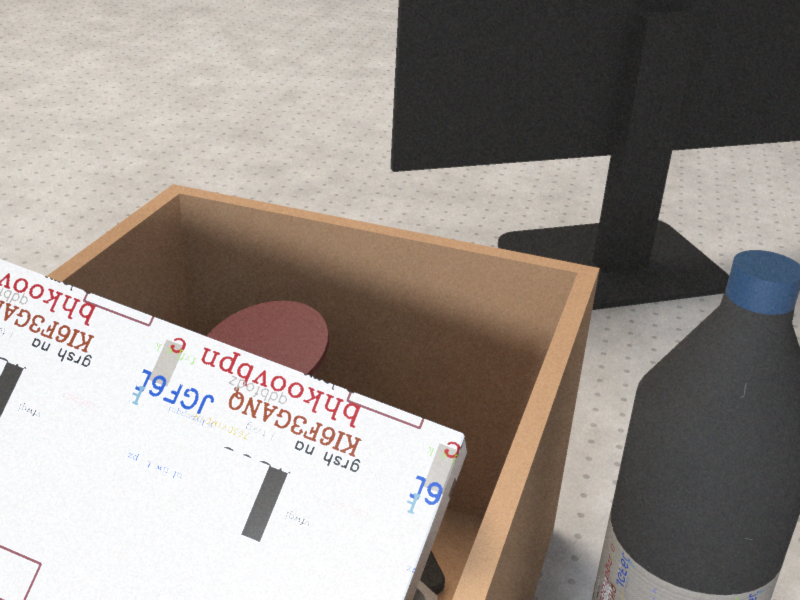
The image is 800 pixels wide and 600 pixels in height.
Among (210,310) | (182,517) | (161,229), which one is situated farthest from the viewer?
(210,310)

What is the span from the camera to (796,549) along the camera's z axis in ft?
2.366

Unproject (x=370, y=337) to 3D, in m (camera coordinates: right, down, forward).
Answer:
(-0.020, 0.026, 0.683)

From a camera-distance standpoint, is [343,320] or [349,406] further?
[343,320]

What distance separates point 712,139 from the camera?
3.411 feet

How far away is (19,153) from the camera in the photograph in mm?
1273

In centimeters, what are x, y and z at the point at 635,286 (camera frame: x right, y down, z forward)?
(24.7, -1.4, 103.1)

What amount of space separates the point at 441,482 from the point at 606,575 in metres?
0.179

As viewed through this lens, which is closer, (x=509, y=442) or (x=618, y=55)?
(x=509, y=442)

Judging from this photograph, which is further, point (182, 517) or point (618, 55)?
point (618, 55)

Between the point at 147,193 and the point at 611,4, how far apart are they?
588mm

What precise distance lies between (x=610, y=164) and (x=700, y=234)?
22.0cm

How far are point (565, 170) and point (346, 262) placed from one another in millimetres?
722

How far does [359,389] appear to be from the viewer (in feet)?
2.322

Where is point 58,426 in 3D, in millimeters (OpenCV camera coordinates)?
(-139, 52, 401)

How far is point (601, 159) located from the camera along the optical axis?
4.456 feet

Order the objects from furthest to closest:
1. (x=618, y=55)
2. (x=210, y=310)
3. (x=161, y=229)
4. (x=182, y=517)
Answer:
1. (x=618, y=55)
2. (x=210, y=310)
3. (x=161, y=229)
4. (x=182, y=517)

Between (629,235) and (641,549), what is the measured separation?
600 millimetres

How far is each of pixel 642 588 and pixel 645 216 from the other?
604mm

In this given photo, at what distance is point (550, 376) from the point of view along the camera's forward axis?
0.509 m

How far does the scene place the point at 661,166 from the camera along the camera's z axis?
1.004 meters

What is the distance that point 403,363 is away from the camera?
0.684 meters

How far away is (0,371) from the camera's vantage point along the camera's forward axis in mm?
409
